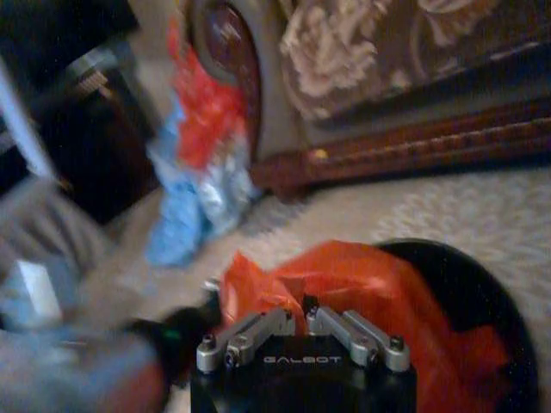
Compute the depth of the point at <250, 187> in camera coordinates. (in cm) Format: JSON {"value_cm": 107.8}
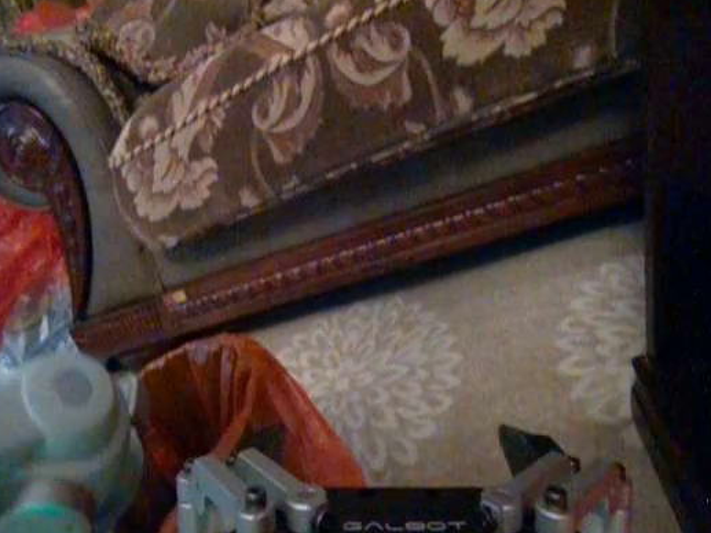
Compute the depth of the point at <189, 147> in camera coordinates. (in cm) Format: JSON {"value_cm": 81.7}
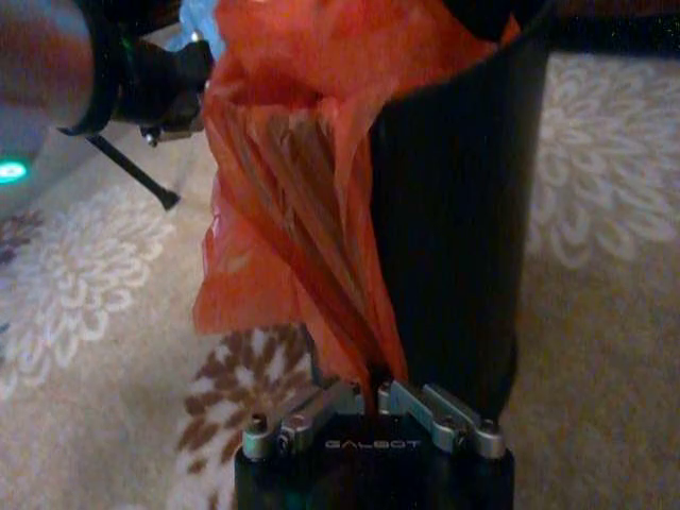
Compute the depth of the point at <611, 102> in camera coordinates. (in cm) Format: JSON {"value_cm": 55.8}
